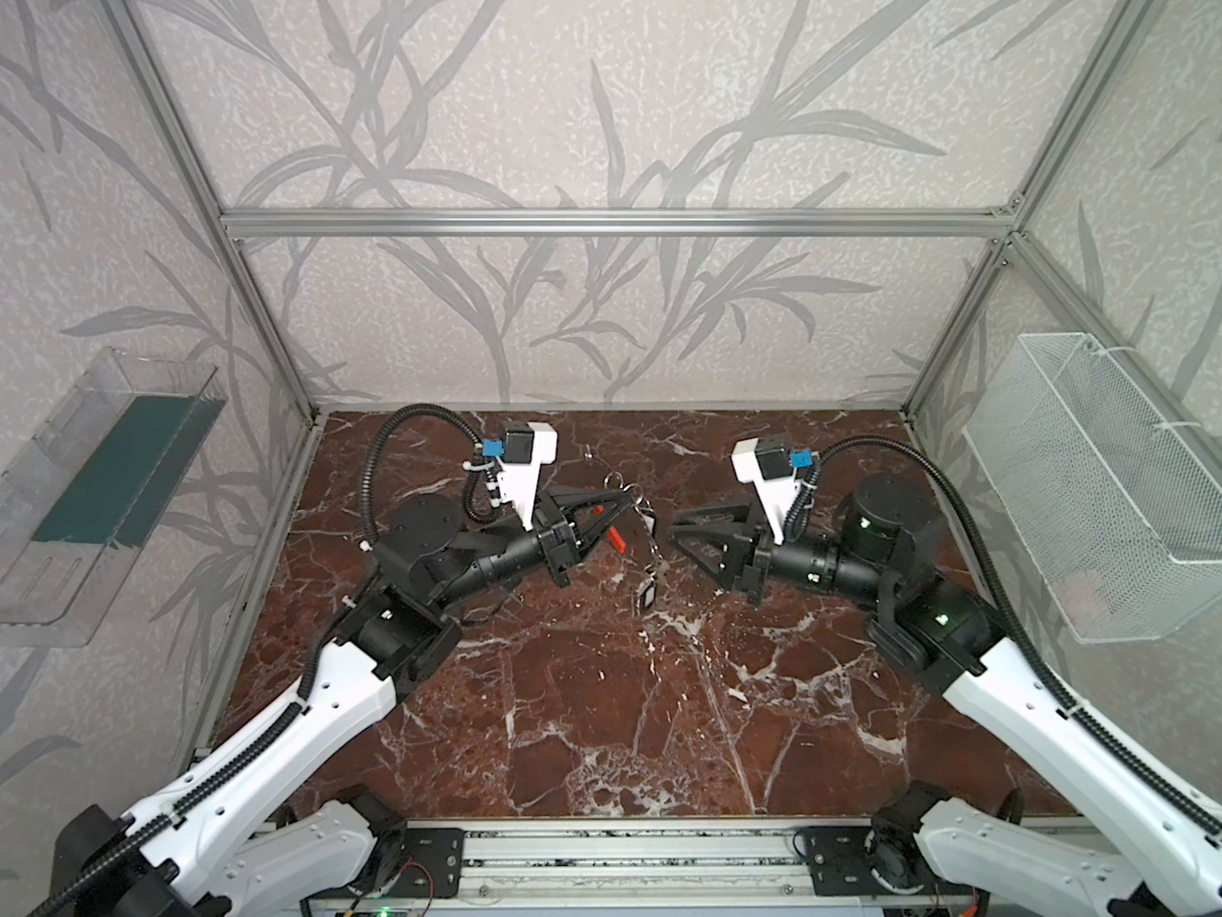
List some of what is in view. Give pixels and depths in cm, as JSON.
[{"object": "white wire mesh basket", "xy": [1143, 544], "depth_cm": 62.8}, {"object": "aluminium frame profiles", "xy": [241, 226], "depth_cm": 95.7}]
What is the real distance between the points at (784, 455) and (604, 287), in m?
0.637
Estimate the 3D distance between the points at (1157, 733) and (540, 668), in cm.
76.1
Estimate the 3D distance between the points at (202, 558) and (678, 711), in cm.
73.5
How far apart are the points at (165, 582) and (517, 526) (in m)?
0.604
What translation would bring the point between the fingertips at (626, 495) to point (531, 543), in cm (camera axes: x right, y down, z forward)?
-8.8, 4.1, -4.6
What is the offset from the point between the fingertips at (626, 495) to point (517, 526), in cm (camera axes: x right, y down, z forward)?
-10.2, 2.5, -4.2
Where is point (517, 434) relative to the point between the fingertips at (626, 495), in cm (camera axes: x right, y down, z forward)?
-9.9, -5.6, -6.9
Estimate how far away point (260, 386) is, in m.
1.133
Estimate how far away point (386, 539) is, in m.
0.501
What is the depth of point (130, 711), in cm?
80.2
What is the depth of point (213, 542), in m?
0.988
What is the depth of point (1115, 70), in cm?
79.8
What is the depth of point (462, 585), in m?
0.563
